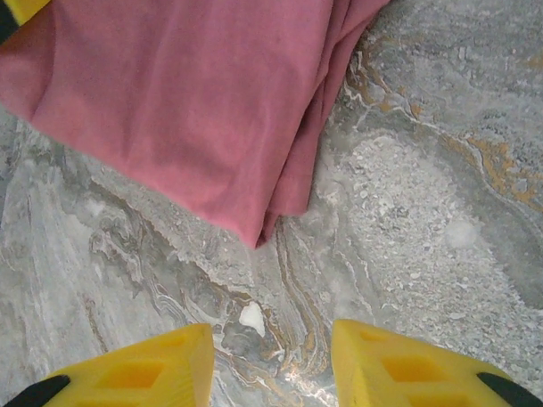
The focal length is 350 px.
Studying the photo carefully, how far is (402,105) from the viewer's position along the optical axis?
0.549 ft

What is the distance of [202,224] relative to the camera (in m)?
0.25

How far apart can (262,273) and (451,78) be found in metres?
0.14

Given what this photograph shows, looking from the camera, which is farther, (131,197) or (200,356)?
(131,197)

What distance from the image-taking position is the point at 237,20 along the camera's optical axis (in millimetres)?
192

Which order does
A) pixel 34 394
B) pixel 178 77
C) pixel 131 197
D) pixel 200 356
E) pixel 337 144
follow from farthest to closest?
pixel 131 197, pixel 178 77, pixel 337 144, pixel 200 356, pixel 34 394

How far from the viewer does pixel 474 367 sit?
0.07 meters

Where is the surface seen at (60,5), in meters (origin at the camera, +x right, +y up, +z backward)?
(-0.132, 0.124, -0.216)

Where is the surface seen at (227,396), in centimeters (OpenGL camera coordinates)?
(-2.8, -12.4, -22.0)

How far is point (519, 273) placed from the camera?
0.439ft

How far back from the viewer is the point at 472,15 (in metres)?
0.15

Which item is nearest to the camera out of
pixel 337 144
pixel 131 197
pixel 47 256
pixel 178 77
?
pixel 337 144

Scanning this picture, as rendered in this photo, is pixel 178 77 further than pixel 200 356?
Yes

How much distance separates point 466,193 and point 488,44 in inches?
2.53

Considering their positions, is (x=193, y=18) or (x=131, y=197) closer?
(x=193, y=18)

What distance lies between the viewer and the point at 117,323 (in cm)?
30.7

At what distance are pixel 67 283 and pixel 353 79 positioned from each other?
0.36 meters

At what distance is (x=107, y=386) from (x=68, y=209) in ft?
1.25

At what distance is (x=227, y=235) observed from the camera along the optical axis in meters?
0.23

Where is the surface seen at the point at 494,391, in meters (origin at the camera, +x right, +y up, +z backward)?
(0.037, -0.031, -0.057)

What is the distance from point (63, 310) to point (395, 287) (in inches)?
14.45

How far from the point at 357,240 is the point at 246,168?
0.235ft

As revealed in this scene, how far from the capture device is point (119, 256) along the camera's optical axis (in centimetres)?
31.4
